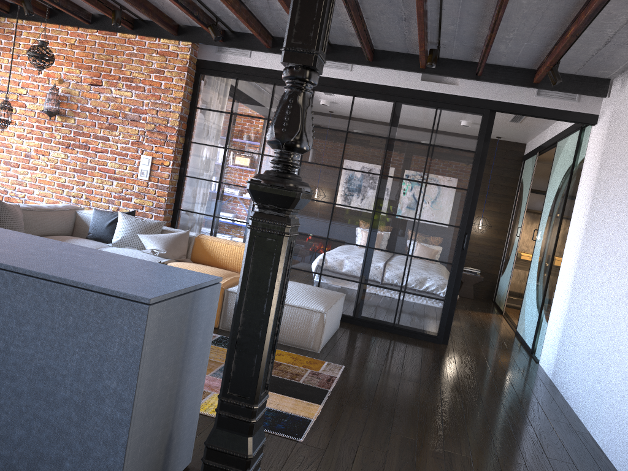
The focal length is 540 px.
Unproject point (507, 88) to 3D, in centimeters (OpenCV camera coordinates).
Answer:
(185, -144, 521)

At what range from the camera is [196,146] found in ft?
19.5

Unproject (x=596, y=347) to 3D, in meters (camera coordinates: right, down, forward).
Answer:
(2.03, 0.78, 3.91)

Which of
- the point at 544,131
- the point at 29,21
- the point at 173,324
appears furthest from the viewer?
the point at 544,131

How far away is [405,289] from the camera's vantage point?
5531 mm

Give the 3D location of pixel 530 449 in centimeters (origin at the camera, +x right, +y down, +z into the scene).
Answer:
(129, 125, 323)

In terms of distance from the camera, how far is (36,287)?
180cm

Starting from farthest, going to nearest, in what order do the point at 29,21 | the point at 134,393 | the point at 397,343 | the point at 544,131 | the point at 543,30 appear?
the point at 544,131
the point at 29,21
the point at 397,343
the point at 543,30
the point at 134,393

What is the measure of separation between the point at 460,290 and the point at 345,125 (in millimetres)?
4615

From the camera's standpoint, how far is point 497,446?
10.5 feet

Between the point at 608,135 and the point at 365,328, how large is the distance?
2830 millimetres

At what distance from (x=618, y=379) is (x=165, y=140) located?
465cm

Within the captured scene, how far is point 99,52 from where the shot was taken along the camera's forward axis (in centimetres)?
591

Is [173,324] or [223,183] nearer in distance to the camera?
[173,324]

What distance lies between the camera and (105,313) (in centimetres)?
175

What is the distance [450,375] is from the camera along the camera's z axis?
4447 mm

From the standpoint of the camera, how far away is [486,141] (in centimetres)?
534

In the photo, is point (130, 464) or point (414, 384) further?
point (414, 384)

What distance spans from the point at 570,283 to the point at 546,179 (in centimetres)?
474

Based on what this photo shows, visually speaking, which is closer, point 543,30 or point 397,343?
point 543,30

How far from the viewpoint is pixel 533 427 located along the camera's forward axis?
11.9 ft

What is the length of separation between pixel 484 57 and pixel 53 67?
180 inches

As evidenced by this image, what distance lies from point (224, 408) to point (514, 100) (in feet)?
14.4
